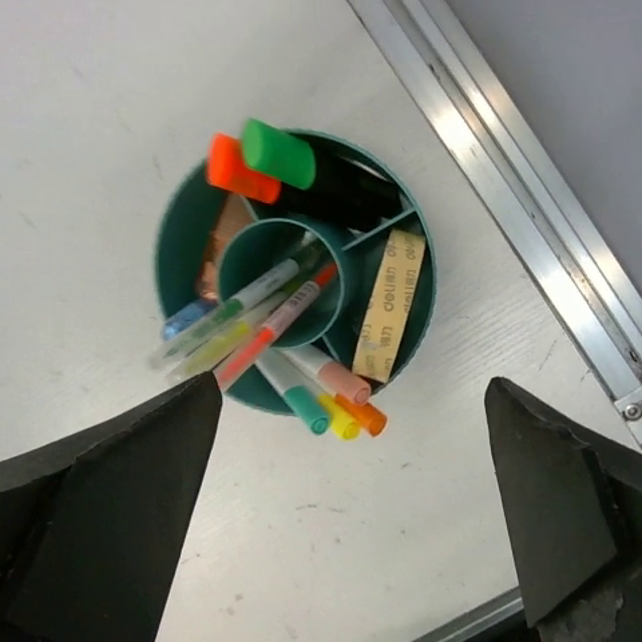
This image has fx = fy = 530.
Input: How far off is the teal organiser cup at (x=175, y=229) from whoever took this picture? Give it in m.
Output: The camera is 0.285 metres from the teal organiser cup at (x=175, y=229).
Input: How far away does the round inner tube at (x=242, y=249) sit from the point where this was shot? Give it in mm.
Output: Its depth is about 260 millimetres.
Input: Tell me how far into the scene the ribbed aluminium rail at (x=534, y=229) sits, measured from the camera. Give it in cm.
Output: It's 36.3 centimetres away.
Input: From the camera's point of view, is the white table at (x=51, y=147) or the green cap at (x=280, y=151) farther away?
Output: I think the white table.
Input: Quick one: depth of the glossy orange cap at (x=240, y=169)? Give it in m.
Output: Approximately 0.249 metres.
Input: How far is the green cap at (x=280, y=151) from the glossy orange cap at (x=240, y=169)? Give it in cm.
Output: It's about 2.1 centimetres.
